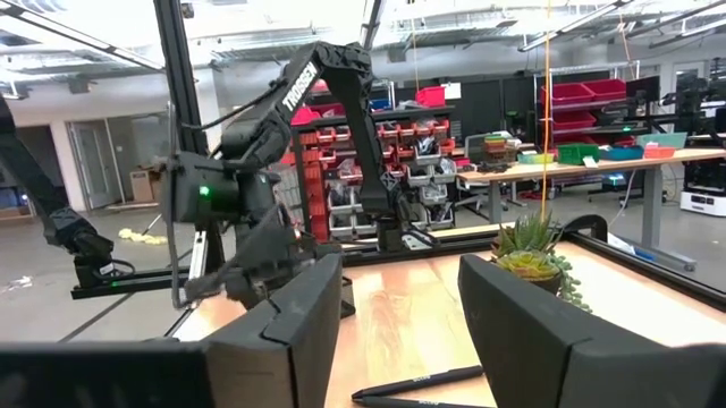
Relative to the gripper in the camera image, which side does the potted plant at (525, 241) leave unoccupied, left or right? left
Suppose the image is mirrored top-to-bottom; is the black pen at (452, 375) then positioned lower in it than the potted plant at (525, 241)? no
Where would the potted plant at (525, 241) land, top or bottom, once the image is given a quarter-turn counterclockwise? top
